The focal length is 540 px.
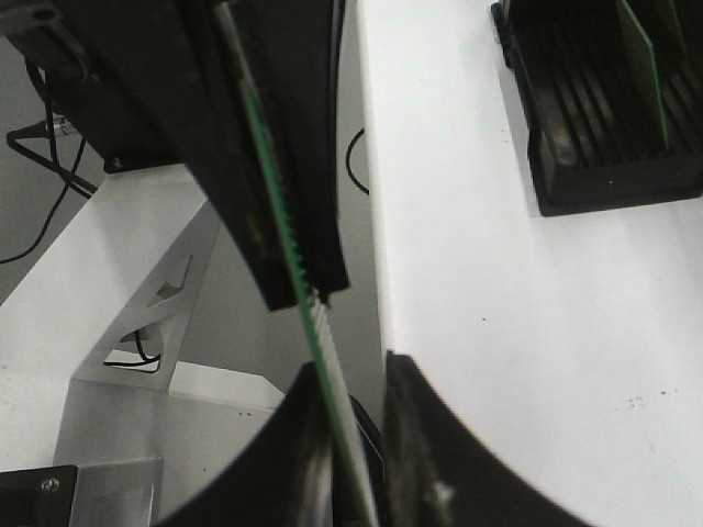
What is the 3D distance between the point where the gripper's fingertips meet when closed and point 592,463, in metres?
0.207

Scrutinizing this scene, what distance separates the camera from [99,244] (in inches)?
17.29

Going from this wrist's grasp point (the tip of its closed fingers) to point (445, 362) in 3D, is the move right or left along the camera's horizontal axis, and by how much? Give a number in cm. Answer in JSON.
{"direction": "right", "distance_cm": 5.2}

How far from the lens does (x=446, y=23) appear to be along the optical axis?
0.449m

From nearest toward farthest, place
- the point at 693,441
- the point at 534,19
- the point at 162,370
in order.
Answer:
the point at 693,441 < the point at 534,19 < the point at 162,370

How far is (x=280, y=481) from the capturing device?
7.1 centimetres

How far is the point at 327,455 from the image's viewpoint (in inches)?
3.73

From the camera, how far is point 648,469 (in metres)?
0.265

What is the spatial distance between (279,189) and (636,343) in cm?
26.7

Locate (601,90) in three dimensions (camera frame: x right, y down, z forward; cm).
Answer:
(16.1, -10.2, 34.7)

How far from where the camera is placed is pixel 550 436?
0.917 feet

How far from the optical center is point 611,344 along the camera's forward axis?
29.7cm

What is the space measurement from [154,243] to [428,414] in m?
0.380

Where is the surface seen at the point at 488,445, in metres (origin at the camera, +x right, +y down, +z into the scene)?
(0.073, 0.101, 0.283)

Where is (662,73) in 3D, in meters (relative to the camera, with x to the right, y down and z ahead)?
(0.199, -0.113, 0.346)

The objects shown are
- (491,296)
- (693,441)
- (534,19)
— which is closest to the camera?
(693,441)

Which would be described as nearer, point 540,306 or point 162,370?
point 540,306

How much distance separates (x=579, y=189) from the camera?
0.329m

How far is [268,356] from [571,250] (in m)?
0.909

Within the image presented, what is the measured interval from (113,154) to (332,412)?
39.8 centimetres

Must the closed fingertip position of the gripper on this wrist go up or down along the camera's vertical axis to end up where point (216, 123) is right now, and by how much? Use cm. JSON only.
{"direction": "up", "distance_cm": 5.4}

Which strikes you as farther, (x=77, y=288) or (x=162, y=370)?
(x=162, y=370)

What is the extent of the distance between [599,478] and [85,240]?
0.398 meters

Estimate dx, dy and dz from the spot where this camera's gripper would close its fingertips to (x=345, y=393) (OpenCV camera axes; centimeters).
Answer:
(-0.4, 0.0, 0.3)

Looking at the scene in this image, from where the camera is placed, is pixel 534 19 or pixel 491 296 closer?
pixel 491 296

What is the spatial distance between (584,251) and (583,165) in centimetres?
5.2

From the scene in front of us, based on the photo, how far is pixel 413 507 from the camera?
3.06 inches
